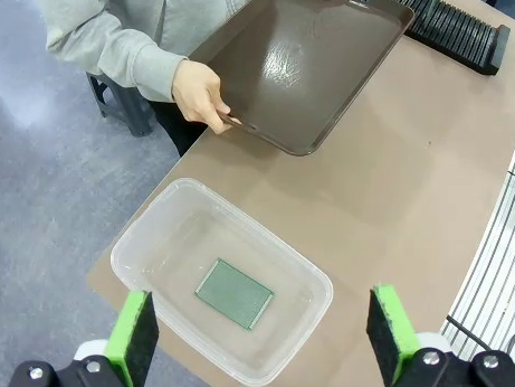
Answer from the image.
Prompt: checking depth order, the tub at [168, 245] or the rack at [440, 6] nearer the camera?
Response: the tub

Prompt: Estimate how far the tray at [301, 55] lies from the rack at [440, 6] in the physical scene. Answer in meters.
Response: around 0.545 m

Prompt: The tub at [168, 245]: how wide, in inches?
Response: around 8.4 in

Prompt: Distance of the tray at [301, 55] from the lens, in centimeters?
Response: around 69.5 cm

